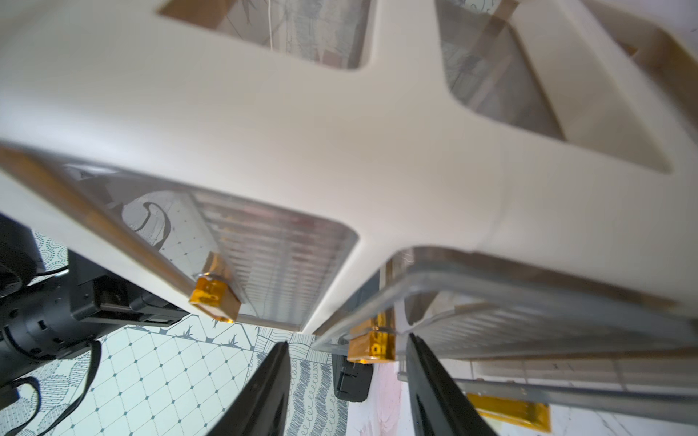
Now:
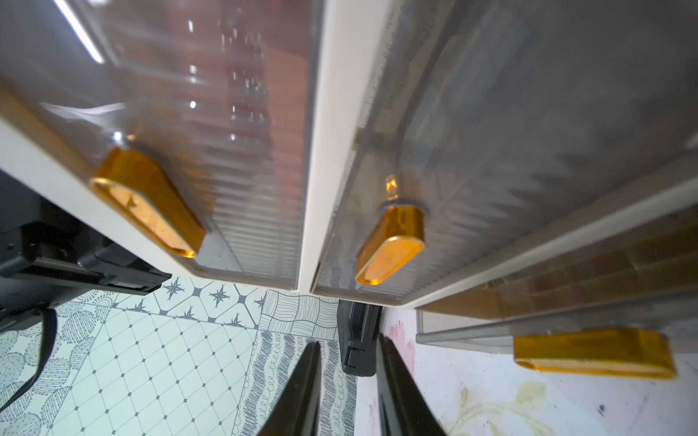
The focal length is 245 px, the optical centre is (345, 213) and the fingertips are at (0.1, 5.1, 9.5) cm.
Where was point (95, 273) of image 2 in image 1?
[138, 312]
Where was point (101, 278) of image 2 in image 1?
[141, 316]
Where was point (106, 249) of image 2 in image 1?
[151, 295]
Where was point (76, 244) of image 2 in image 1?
[126, 290]
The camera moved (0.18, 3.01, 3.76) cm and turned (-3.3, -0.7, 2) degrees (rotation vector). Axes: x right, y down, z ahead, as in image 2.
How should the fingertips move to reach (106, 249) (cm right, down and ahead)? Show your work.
Same point in image 1: (151, 295)
Lens distortion: small
With the camera's turn undone = (151, 295) rotated by (3.3, 0.7, -2) degrees = (162, 285)
Parallax in x = 162 - 106 = 56 px
Pixels from centre = 162 - 345 = -183 px
Depth = (focal length * move right - pixels from centre * move ahead) / parallax = (245 * 0.18 - (-183) * 3.76) / 56 = (44.1 - (-688.08)) / 56 = 732.18 / 56 = 13.1 cm
Right of the camera = (x - centre x) * depth / focal length = (106 - 345) * 13.1 / 245 = -12.8 cm
Down from the camera = (y - centre y) * depth / focal length = (249 - 213) * 13.1 / 245 = 1.9 cm
Offset = (right, down, depth) - fingertips = (-12.8, 1.9, 13.1) - (0.1, 5.1, 9.5) = (-12.9, -3.2, 3.6) cm
Between the fingers? no
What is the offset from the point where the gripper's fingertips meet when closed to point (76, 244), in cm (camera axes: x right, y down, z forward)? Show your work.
Same point in image 1: (126, 290)
Lens distortion: small
With the camera's turn undone = (126, 290) rotated by (3.3, 0.7, -2) degrees = (137, 281)
Parallax in x = 137 - 76 = 61 px
Pixels from centre = 137 - 345 = -208 px
Depth = (focal length * move right - pixels from centre * move ahead) / parallax = (245 * 0.18 - (-208) * 3.76) / 61 = (44.1 - (-782.08)) / 61 = 826.18 / 61 = 13.5 cm
Right of the camera = (x - centre x) * depth / focal length = (76 - 345) * 13.5 / 245 = -14.8 cm
Down from the camera = (y - centre y) * depth / focal length = (244 - 213) * 13.5 / 245 = 1.7 cm
Offset = (right, down, depth) - fingertips = (-14.8, 1.7, 13.5) - (0.1, 5.1, 9.5) = (-14.9, -3.4, 4.0) cm
Between the fingers? no
